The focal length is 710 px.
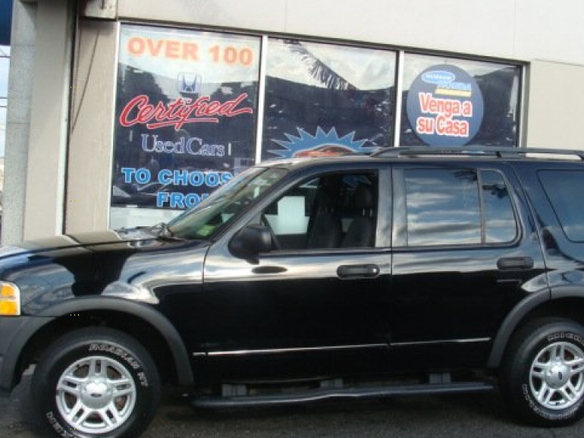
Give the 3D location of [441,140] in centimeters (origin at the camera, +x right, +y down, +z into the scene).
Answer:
(195, -103, 928)

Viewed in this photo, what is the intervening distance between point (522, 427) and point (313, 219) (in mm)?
2078

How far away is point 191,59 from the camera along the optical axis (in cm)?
845

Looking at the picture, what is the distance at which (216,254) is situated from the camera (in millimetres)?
4392

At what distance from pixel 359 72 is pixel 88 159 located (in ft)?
11.3

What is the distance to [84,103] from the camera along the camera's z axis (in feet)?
26.9

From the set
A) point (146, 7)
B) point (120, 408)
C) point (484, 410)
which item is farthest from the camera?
point (146, 7)

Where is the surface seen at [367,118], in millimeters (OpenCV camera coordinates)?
(951, -1261, 8995)

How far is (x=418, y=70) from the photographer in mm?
9097

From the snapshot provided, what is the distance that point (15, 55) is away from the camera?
27.6 ft

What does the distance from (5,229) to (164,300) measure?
15.9ft

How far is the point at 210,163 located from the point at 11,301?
4497mm

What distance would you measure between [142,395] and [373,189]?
1.99 meters

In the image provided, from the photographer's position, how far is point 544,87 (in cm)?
925

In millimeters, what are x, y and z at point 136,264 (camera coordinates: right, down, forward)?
(-937, 274, 4315)

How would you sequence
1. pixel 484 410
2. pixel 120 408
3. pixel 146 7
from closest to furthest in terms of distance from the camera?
pixel 120 408
pixel 484 410
pixel 146 7

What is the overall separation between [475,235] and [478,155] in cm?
68

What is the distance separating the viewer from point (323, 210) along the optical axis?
16.8ft

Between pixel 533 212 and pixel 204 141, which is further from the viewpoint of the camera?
pixel 204 141

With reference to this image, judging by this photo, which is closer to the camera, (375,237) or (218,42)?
(375,237)

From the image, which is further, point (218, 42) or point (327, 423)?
point (218, 42)

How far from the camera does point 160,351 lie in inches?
178

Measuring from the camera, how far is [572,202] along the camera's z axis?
16.7 ft
